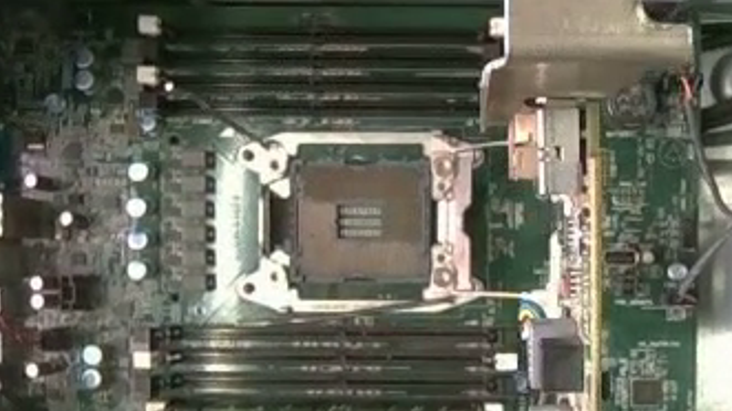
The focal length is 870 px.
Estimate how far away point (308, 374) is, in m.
0.370
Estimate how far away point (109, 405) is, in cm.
37.2
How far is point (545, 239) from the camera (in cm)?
37.2
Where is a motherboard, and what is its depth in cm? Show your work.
Position in the image: (295, 279)
Edge pixels: (16, 373), (692, 305)
Size in the image = √((692 - 16)² + (373 - 305)²) = 679 px
Actual size ≈ 28.9 cm
Distance = focal length · actual size / size in the image = 870 · 28.9 / 679 = 37.0 cm
